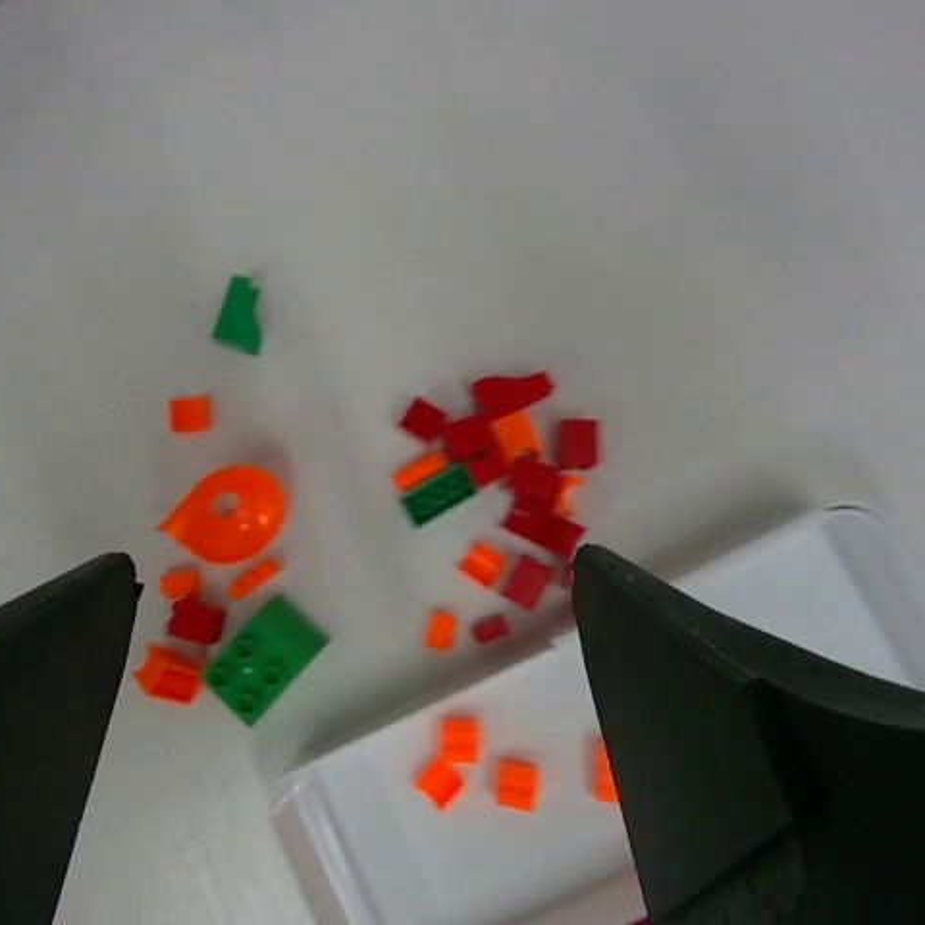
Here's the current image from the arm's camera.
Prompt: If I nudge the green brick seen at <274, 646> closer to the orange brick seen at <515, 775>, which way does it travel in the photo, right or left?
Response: Right.

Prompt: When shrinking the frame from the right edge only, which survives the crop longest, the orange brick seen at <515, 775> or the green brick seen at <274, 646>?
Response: The green brick.

